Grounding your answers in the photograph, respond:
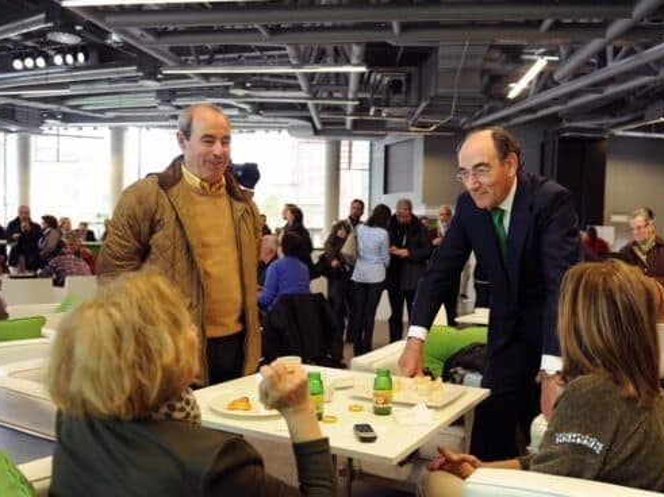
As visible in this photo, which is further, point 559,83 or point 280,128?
point 280,128

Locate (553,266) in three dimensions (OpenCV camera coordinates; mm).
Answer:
(694, 57, 2166)

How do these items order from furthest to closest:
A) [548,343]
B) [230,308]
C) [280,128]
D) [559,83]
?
1. [280,128]
2. [559,83]
3. [230,308]
4. [548,343]

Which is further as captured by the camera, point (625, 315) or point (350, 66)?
point (350, 66)

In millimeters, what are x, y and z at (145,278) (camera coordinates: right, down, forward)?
(-358, 58, 1366)

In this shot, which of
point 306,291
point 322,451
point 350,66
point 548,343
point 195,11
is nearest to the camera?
point 322,451

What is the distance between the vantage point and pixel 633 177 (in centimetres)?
1626

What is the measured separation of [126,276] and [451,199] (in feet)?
47.9

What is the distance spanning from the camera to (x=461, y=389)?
243 cm

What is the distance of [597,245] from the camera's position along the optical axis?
905 cm

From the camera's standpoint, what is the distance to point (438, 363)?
155 inches

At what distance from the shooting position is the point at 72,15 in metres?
8.28

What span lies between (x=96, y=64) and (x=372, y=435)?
10051 millimetres

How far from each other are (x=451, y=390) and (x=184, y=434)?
1333mm

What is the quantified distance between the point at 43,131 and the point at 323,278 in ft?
43.2

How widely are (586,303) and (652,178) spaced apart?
16328 mm

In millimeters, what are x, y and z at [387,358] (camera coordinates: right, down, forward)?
(289, 574, 3643)

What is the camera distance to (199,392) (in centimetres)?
245

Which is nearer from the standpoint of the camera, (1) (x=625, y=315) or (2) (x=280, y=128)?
(1) (x=625, y=315)

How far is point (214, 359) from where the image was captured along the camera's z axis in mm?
2630

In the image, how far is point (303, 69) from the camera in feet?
28.1

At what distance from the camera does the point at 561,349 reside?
1698 mm

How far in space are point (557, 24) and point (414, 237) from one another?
2482 millimetres
